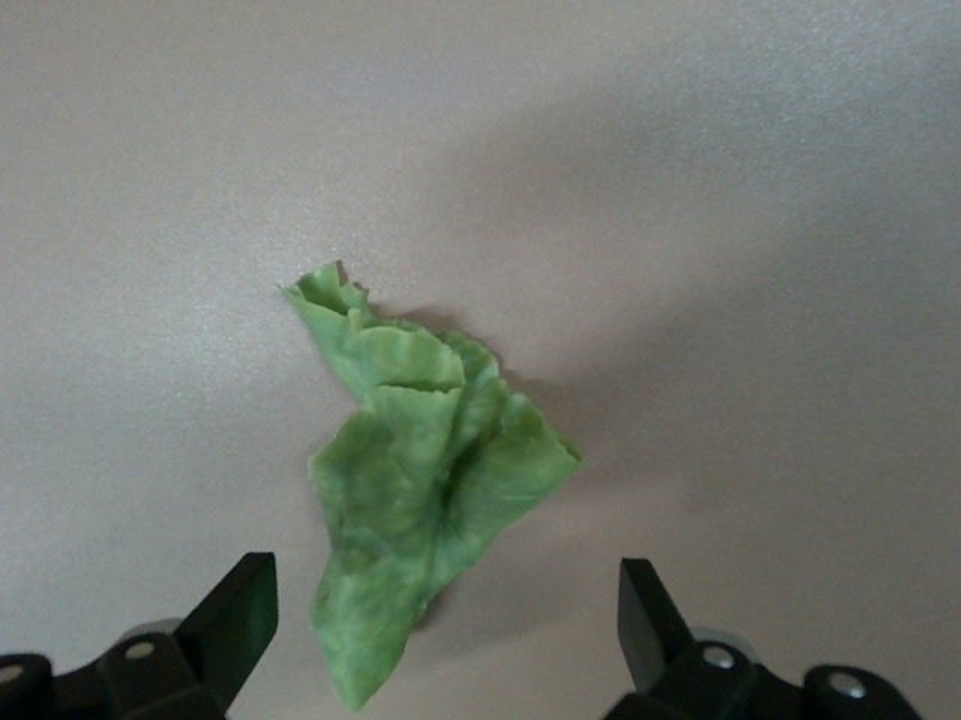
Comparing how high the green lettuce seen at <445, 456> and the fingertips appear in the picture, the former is higher.
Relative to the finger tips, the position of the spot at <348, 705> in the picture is lower.
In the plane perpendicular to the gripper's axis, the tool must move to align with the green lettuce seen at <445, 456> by 0.00 metres left and 0.03 metres up.
